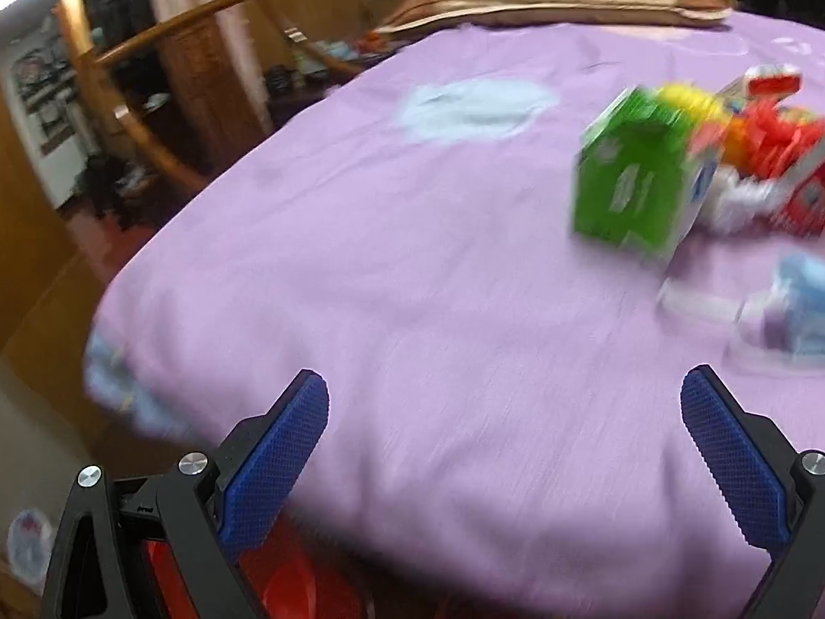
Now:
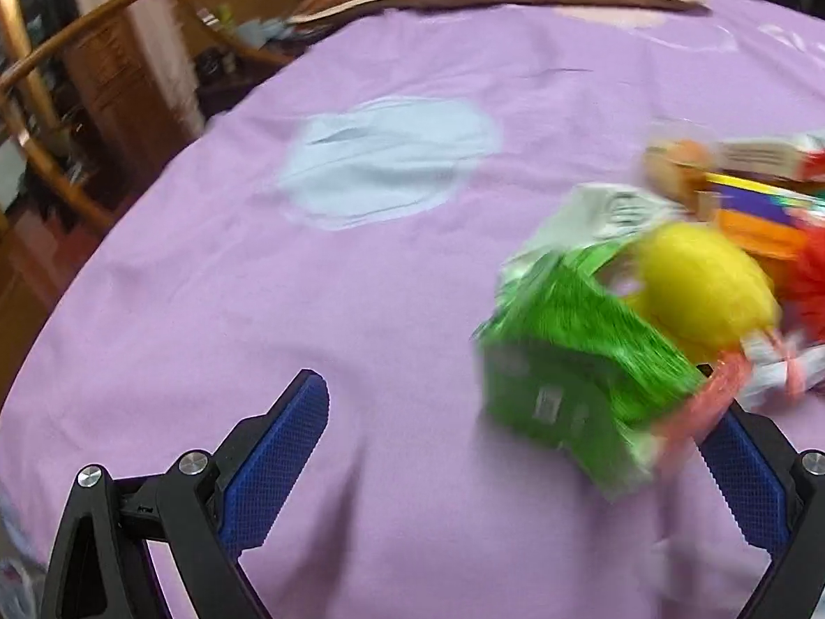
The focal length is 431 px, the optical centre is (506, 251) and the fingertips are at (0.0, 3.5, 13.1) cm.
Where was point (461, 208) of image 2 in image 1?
[533, 134]
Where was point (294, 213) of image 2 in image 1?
[410, 139]
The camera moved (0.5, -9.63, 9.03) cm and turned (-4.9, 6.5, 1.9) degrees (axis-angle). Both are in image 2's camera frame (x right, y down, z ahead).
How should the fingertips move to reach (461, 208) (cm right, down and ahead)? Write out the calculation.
In image 1: (533, 134)
Lens distortion: small
Without the rotation = (533, 134) rotated by (4.9, -6.5, -1.9) degrees = (479, 93)
Parallax in y = 93 − 208 = -115 px
Pixels from centre = 93 − 251 = -158 px
Depth = (focal length × move down − pixels from centre × move ahead) / parallax = (431 × (-9.63) − (-158) × 9.03) / (-115) = (-4150.53 − (-1426.74)) / (-115) = -2723.79 / (-115) = 23.7 cm
Right of the camera = (x − centre x) × depth / focal length = (461 − 506) × 23.7 / 431 = -2.5 cm
Down from the camera = (y − centre y) × depth / focal length = (208 − 251) × 23.7 / 431 = -2.4 cm
From the fingertips = (right, down, depth) − fingertips = (-2.5, -2.4, 23.7) − (0.0, 3.5, 13.1) = (-2.5, -5.9, 10.6) cm
Is that point where the fingertips would close? no
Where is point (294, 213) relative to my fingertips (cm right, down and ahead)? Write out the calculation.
In image 1: (410, 139)
Lens distortion: significant, but it mostly cancels in the depth
Without the rotation = (410, 139) rotated by (4.9, -6.5, -1.9) degrees = (349, 98)
Parallax in y = 98 − 213 = -115 px
Pixels from centre = 98 − 251 = -153 px
Depth = (focal length × move down − pixels from centre × move ahead) / parallax = (431 × (-9.63) − (-153) × 9.03) / (-115) = (-4150.53 − (-1381.59)) / (-115) = -2768.94 / (-115) = 24.1 cm
Right of the camera ≈ -13.1 cm
Down from the camera ≈ -2.3 cm
From the fingertips = (right, down, depth) − fingertips = (-13.1, -2.3, 24.1) − (0.0, 3.5, 13.1) = (-13.1, -5.8, 11.0) cm
Is that point where the fingertips would close? no
